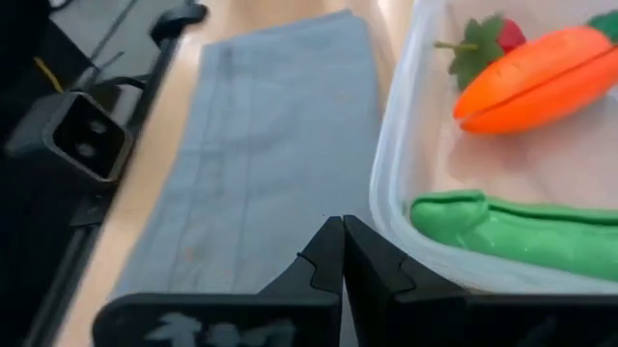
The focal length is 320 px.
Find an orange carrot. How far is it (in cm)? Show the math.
Position in the image: (556, 73)
Edges: (526, 43), (559, 117)
Size in pixels = sqrt((559 - 526)^2 + (117 - 43)^2) = 81 px
Real size: about 3.5 cm
Depth = focal length * real size / size in pixels = 320 * 3.5 / 81 = 13.8 cm
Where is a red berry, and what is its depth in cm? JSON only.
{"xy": [512, 39], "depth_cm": 15.1}
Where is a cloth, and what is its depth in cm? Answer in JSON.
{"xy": [275, 155], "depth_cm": 16.4}
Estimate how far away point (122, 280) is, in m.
0.14
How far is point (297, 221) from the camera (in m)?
0.14
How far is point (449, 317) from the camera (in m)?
0.04
